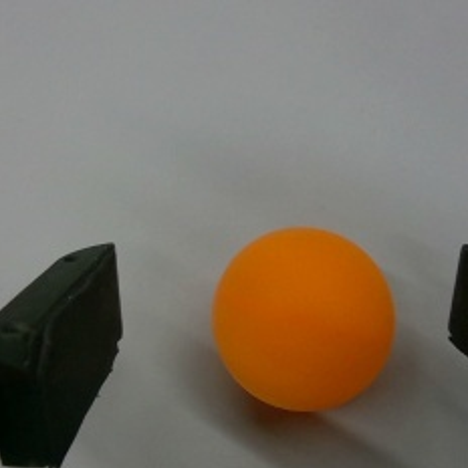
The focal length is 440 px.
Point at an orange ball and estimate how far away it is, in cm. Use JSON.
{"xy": [305, 307], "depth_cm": 8.5}
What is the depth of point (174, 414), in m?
0.111
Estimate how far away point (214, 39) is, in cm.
17.0
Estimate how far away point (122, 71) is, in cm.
16.5
